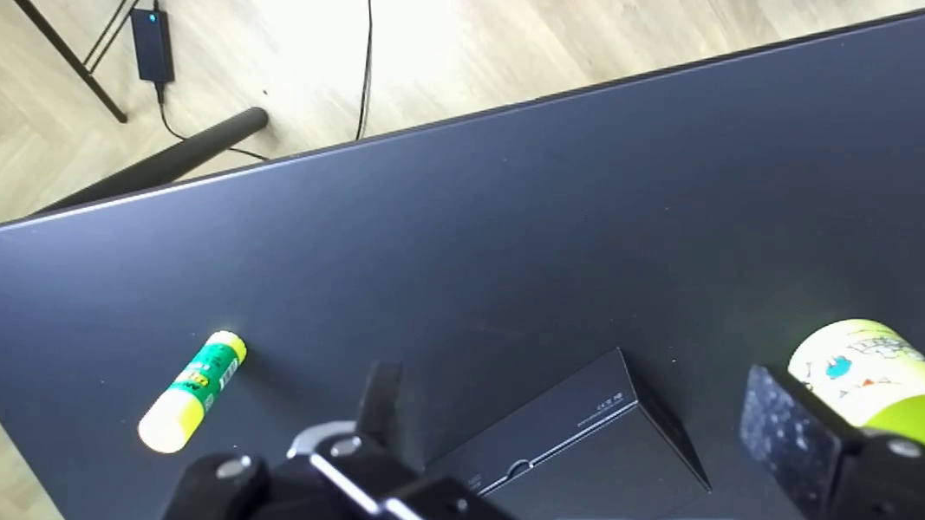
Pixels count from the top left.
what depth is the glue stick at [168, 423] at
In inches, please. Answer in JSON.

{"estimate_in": 16}

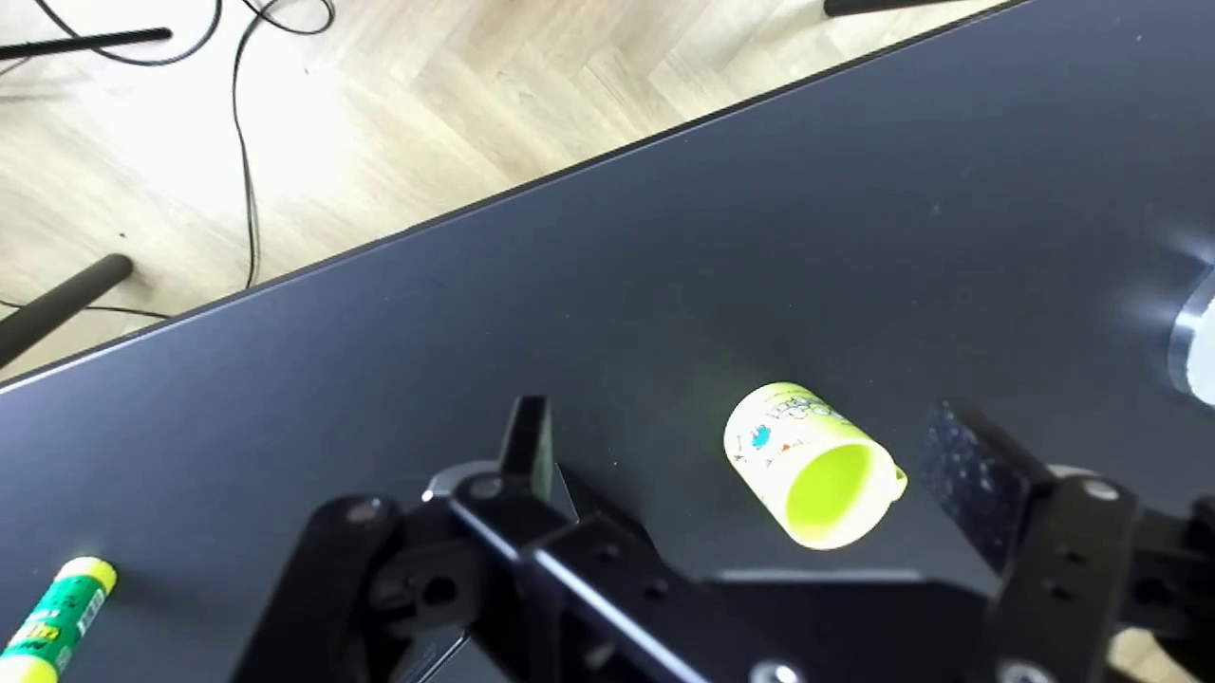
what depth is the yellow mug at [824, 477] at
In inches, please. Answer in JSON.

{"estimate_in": 20}

